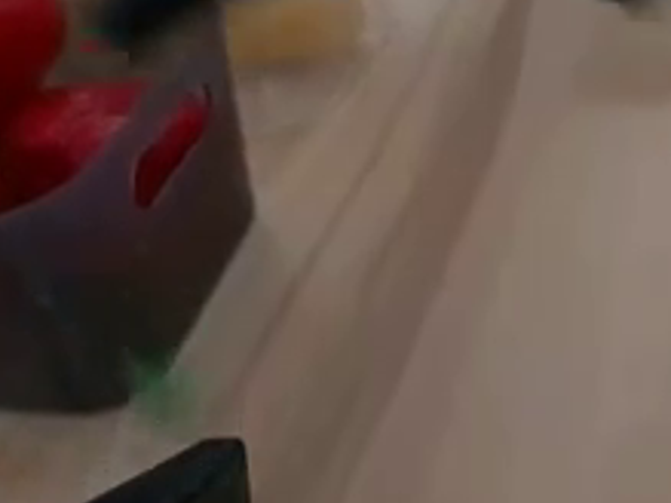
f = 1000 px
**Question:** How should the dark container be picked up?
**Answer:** Grip it gently by its side or the slot near its rim, and keep it level so the contents don't spill.

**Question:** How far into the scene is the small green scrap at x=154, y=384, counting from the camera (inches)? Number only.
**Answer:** 13.1

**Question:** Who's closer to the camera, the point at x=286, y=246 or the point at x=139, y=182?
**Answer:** point at x=139, y=182

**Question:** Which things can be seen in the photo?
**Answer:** There is a dark container with red items in it, a blurry yellowish object, a small green patch, and dark shapes at the edges.

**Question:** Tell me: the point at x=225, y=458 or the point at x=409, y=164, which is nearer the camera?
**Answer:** point at x=225, y=458

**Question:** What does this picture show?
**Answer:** A blurry close view shows a dark container holding shiny red items on a pale, wood-like surface.

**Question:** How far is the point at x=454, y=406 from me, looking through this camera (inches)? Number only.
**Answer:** 11.6

